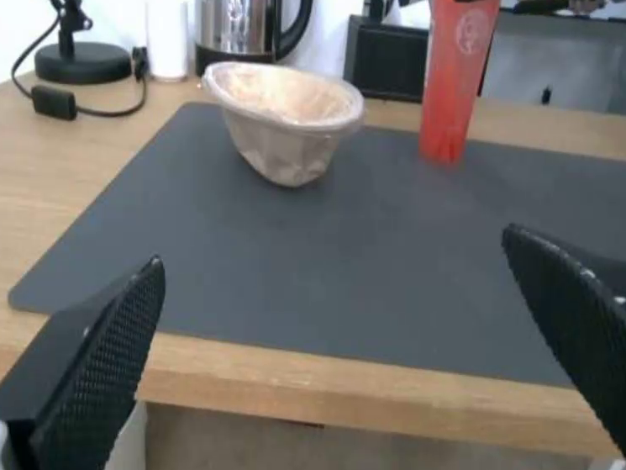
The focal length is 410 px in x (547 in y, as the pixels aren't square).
1. depth from camera for pixel (46,124)
[cm] No need to be exact.
50
2. depth from camera for pixel (486,208)
[cm] No need to be exact.
45
3. depth from camera for pixel (388,282)
[cm] No need to be exact.
32
4. depth from camera for pixel (420,340)
[cm] No need to be exact.
28
5. depth from camera for pixel (543,208)
[cm] No need to be exact.
46
